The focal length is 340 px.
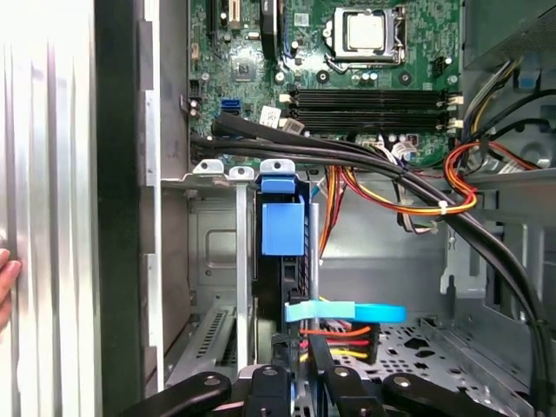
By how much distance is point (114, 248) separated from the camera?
0.504ft

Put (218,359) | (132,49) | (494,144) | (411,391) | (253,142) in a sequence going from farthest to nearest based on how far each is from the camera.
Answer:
(494,144) > (253,142) > (218,359) > (132,49) > (411,391)

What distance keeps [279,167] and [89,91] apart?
250 mm

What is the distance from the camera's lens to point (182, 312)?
0.284 m

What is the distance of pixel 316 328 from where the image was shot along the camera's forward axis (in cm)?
17.7

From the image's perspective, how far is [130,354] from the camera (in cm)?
15.6

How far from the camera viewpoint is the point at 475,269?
273 millimetres

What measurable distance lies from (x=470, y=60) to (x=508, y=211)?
0.494ft

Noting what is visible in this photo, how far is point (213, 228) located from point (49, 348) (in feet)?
0.643

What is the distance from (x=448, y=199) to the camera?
23.9cm

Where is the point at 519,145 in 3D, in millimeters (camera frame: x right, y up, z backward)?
(229, 64, -323)

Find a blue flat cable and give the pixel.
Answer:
(347,311)

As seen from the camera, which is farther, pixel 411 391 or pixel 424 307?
pixel 424 307

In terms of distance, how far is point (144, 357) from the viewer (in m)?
0.159

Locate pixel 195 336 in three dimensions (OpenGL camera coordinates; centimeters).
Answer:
(-6.2, -9.2, -25.5)

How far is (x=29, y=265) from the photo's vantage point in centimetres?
32.3

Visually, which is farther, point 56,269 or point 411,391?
point 56,269

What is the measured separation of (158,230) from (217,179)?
0.143ft
